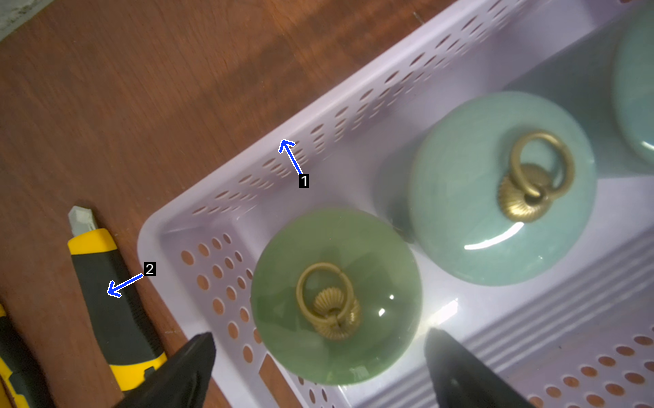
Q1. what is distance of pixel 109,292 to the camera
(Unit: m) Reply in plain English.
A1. In camera coordinates, pixel 109,292 has a depth of 0.185 m.

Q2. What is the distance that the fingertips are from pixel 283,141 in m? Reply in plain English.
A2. The Euclidean distance from the gripper fingertips to pixel 283,141 is 0.083 m.

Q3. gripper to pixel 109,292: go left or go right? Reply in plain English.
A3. With respect to the fingers, pixel 109,292 is located on the left.

